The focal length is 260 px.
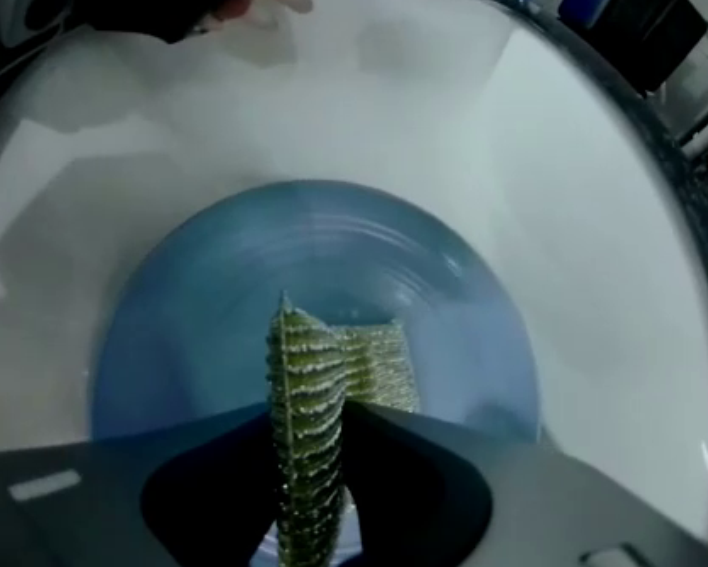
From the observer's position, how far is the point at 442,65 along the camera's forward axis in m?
0.162

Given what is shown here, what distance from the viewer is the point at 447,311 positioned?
0.558 ft

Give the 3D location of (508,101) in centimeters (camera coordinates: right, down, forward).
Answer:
(12.2, -13.8, 15.9)

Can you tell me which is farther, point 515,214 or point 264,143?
point 515,214

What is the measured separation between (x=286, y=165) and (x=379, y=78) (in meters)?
0.100

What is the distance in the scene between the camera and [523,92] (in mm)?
145

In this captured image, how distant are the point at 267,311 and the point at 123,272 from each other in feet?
0.282

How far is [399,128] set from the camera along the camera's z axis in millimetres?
171

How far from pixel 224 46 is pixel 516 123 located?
213 millimetres

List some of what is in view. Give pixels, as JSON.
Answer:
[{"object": "round blue plate", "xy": [202, 292]}, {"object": "green-gold mesh scrubber", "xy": [306, 445]}]

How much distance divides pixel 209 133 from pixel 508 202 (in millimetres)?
212

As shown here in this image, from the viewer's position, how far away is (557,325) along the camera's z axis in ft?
0.483

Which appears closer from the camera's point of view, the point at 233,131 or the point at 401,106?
the point at 233,131

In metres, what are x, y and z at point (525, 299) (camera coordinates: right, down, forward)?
(0.125, 0.012, 0.173)

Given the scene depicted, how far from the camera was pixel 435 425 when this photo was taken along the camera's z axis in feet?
0.251

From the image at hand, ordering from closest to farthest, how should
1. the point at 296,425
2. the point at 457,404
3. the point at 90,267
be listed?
the point at 296,425 < the point at 90,267 < the point at 457,404

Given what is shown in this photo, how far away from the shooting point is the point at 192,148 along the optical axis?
0.121 m

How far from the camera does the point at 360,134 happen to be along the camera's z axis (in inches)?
6.34
